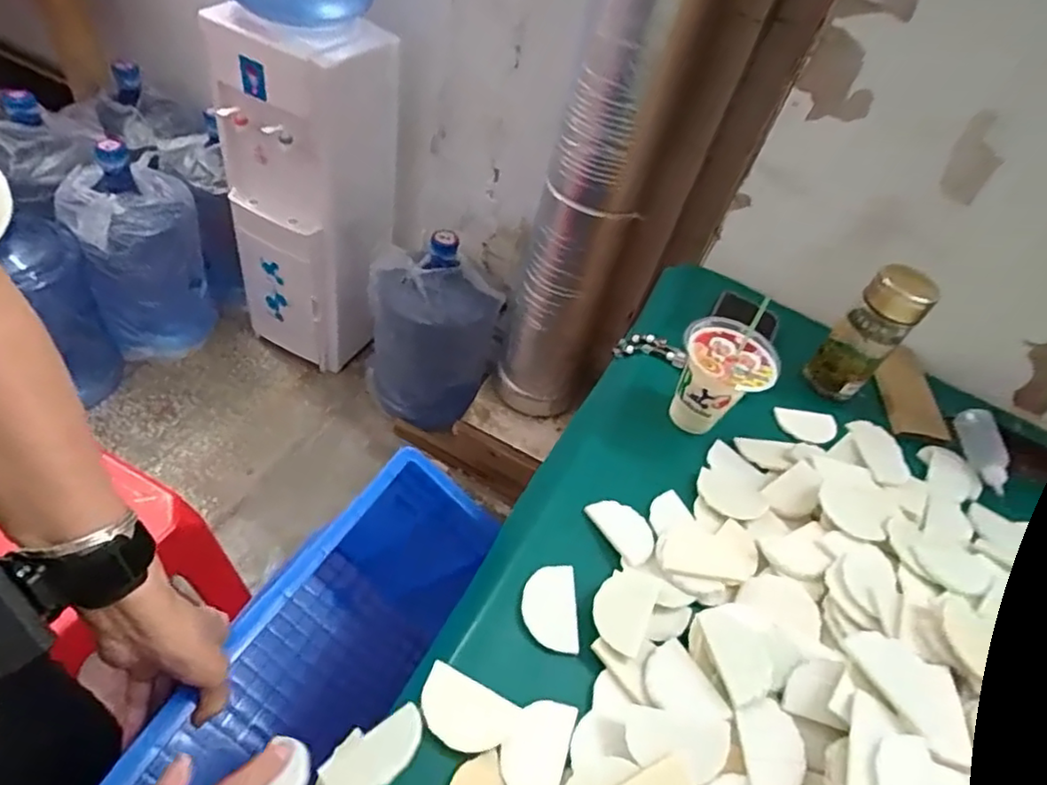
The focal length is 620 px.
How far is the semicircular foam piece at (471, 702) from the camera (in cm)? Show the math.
Edge pixels: (422, 688), (507, 738)
Actual size ≈ 6.8 cm
Size in the image = √((507 − 422)² + (738 − 688)²) = 99 px
Depth = focal length × actual size / size in the image = 620 × 6.8 / 99 = 42.6 cm
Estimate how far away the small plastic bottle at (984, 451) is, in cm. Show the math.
Edge pixels: (968, 409), (1002, 494)
Actual size ≈ 10.4 cm
Size in the image = √((1002 − 968)² + (494 − 409)²) = 92 px
Depth = focal length × actual size / size in the image = 620 × 10.4 / 92 = 70.1 cm
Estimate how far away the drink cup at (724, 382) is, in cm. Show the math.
Edge pixels: (706, 316), (706, 433)
Actual size ≈ 11.9 cm
Size in the image = 433 − 316 = 117 px
Depth = focal length × actual size / size in the image = 620 × 11.9 / 117 = 63.1 cm
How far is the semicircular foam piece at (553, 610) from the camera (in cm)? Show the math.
Edge pixels: (551, 566), (557, 653)
Actual size ≈ 6.9 cm
Size in the image = √((557 − 551)² + (653 − 566)²) = 87 px
Depth = focal length × actual size / size in the image = 620 × 6.9 / 87 = 49.2 cm
